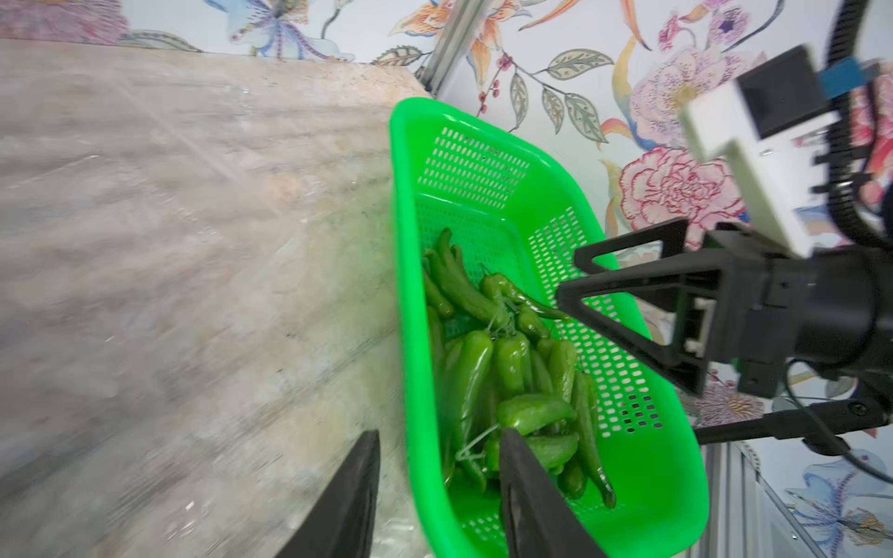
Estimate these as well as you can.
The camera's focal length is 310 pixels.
In the left-right direction, how far is the slim green pepper at (553, 450) from the fingers, in centimetres? Round it. Write numbers in words. -> eight centimetres to the right
How far ahead along the tool axis is the slim green pepper at (553, 450) from the TCP, in centimetres? Round it. Write numbers in words. -> eight centimetres
